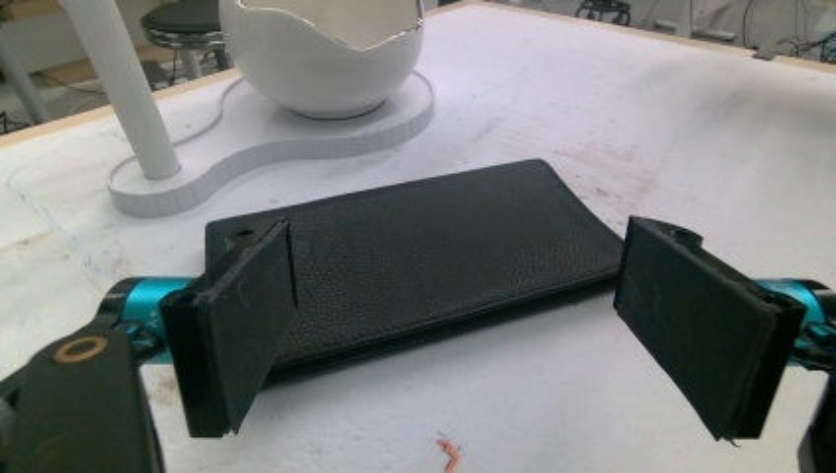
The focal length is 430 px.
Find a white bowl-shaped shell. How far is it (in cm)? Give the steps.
Pixel: (324, 54)
Endpoints: (235, 59), (417, 59)
Span in the image = 417 - 235 = 182 px
Physical span ~ 11.6 cm
Distance from the camera = focal length * physical span / span in the image = 430 * 11.6 / 182 = 27.4 cm
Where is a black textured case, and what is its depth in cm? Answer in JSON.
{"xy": [430, 257], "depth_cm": 19.3}
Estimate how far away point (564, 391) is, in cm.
16.3
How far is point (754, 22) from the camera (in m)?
2.404
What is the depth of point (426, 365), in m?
0.171
